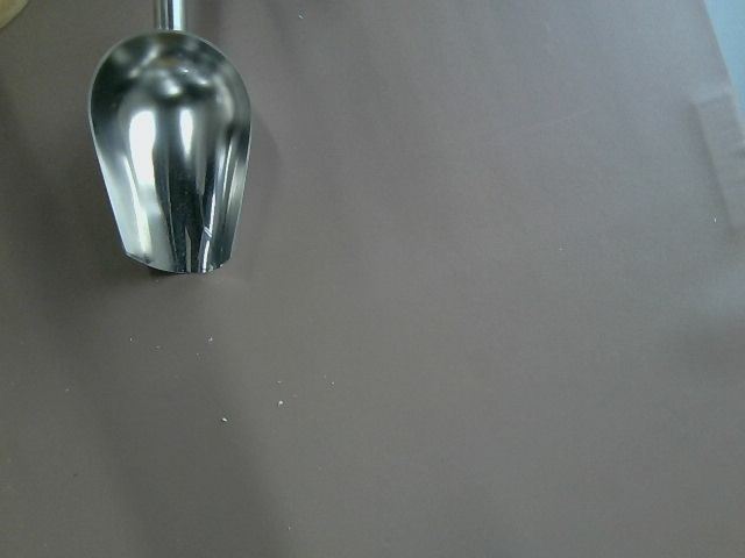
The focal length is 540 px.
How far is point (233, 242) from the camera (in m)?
0.36
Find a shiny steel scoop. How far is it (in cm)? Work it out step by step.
Pixel: (169, 113)
Edges: (93, 136), (249, 136)
Apparent span = 249 - 93 = 156 px
Real span ≈ 9.3 cm
Depth = focal length × real span / apparent span = 540 × 9.3 / 156 = 32.2 cm
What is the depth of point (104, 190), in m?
0.36
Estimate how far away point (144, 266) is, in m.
0.36
